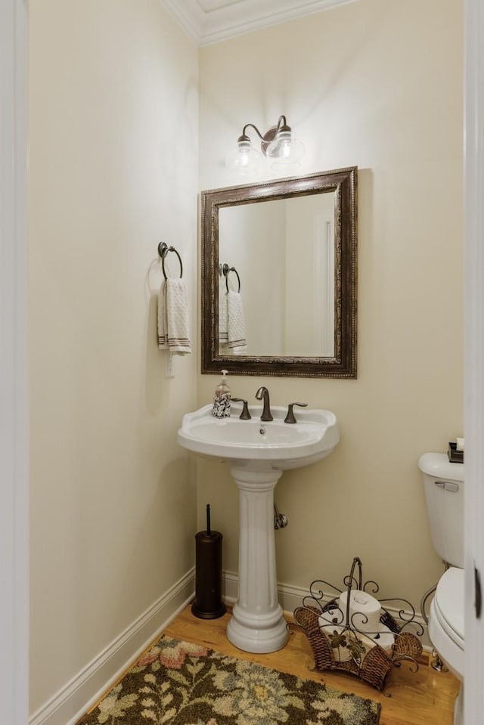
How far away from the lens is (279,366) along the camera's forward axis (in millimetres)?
2174

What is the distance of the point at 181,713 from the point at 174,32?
9.13 feet

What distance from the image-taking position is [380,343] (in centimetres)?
197

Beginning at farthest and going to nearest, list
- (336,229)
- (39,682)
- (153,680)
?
(336,229) → (153,680) → (39,682)

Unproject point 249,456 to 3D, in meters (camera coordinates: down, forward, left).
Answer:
(0.34, 1.67, -0.03)

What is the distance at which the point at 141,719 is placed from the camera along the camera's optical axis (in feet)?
5.04

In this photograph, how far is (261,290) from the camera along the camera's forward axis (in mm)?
2225

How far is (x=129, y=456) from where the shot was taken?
6.06ft

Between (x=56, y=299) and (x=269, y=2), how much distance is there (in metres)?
1.76

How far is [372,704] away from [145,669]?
85cm

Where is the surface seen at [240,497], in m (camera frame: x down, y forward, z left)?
(0.60, 2.02, 0.01)

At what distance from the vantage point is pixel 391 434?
1964mm

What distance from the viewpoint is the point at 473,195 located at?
53 centimetres

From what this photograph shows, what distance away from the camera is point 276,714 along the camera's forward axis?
1567 mm

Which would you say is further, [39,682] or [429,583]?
[429,583]

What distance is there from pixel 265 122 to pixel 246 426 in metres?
1.45

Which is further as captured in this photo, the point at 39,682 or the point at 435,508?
the point at 435,508

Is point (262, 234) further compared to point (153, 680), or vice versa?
point (262, 234)

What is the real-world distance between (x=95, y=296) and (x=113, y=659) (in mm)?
1364

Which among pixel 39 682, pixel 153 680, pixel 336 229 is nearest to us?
pixel 39 682

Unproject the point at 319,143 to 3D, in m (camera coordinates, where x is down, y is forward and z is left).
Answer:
(-0.99, 2.08, -0.35)

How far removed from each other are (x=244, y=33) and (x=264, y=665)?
2.83 metres

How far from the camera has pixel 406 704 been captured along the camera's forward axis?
1625 mm
